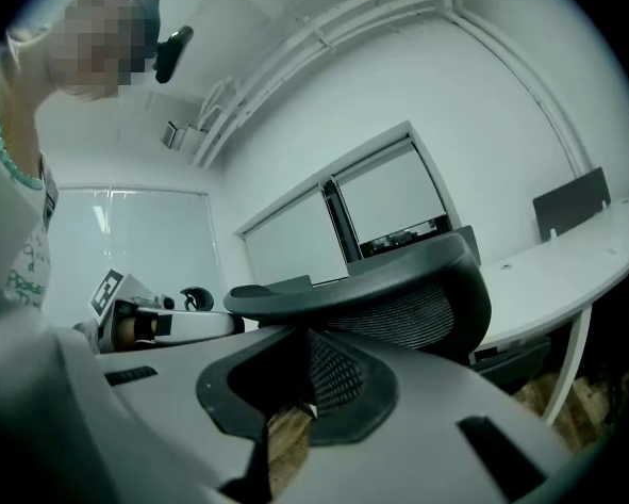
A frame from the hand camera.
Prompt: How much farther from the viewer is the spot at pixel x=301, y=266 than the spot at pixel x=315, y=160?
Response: 0.36 m

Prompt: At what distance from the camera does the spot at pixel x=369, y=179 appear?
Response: 1.16 m

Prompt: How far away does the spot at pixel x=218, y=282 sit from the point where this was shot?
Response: 1.66 m

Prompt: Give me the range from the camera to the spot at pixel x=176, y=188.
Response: 1.44 m

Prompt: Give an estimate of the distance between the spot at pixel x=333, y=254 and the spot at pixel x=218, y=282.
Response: 1.33 m

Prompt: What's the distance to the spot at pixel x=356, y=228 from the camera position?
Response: 1.27 m

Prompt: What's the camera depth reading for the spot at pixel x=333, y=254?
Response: 1.36 m

